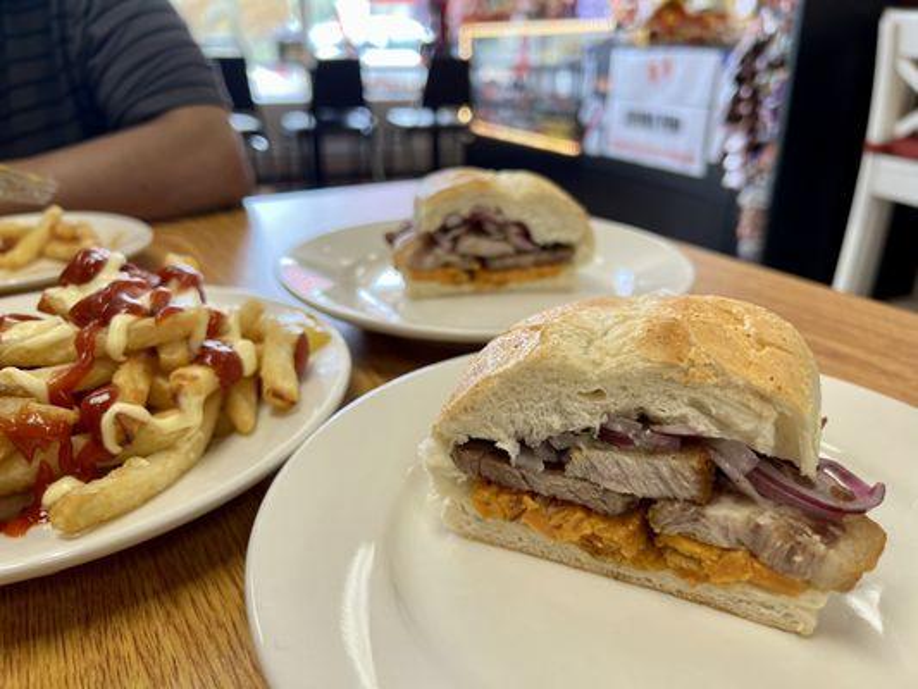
1. What distance is the sliced pork located at (779, 536) from the camera at? Tell me briefly.
It's about 27.2 centimeters away.
2. The sandwich on white plate located at (658, 455) length? Tell me briefly.
It's about 13.6 centimeters long.
3. Give me a length estimate for the white ceramic plate located at (464, 319). Tell me briefly.
21.5 centimeters end to end.
4. Depth estimate for the bread roll crust located at (645, 374), please. Tell me briefly.
About 28.0 centimeters from the camera.
5. Need the closer of the white ceramic plate located at (464, 319) and the sandwich on white plate located at (658, 455) to the camera. Tell me briefly.
The sandwich on white plate is closer to the camera.
